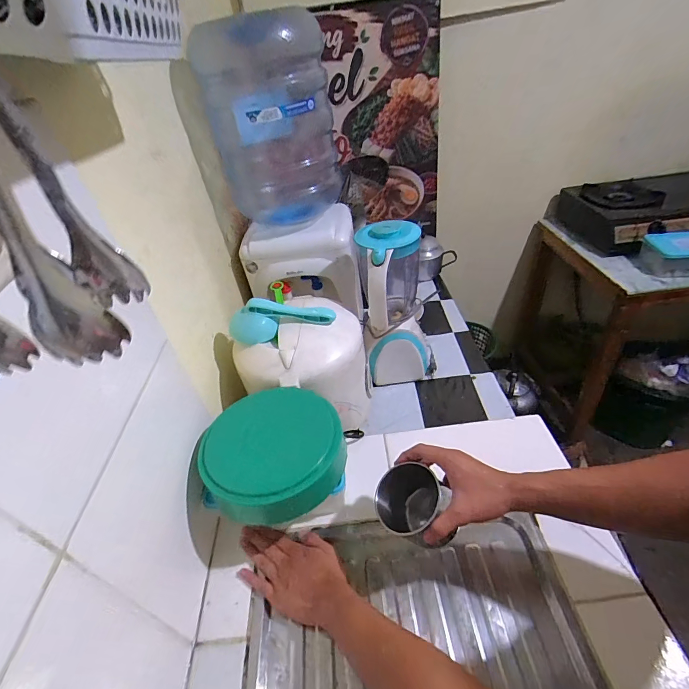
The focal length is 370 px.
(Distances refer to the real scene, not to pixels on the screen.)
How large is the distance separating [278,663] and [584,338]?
1571 mm

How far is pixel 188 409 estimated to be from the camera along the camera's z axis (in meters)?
0.614

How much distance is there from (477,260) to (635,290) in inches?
27.26

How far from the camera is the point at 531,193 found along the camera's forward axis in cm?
149.4

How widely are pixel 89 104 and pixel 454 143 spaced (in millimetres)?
1109

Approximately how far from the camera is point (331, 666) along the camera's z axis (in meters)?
0.480

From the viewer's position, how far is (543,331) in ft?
5.282

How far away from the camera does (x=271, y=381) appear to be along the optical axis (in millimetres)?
663

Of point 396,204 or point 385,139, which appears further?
point 396,204

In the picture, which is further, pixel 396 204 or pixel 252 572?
pixel 396 204

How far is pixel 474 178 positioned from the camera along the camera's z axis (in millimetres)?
1387

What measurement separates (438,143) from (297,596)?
1.261m

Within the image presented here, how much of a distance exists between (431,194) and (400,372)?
73.2cm

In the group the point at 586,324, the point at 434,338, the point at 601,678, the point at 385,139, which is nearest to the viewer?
the point at 601,678

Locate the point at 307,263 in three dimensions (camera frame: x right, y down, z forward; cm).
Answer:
(-8.8, -19.3, 88.6)

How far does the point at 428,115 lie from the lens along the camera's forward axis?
43.95 inches

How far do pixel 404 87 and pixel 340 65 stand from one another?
195 millimetres

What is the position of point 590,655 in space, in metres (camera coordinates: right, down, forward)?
(0.298, 0.377, 0.452)

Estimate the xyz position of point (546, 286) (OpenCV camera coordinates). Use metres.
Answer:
(0.811, -0.232, 1.493)

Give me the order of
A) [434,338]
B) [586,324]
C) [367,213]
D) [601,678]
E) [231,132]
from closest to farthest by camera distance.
[601,678]
[231,132]
[434,338]
[367,213]
[586,324]

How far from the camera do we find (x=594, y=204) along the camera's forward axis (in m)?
1.311

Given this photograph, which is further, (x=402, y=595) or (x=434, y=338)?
(x=434, y=338)

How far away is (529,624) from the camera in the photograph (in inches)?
19.20
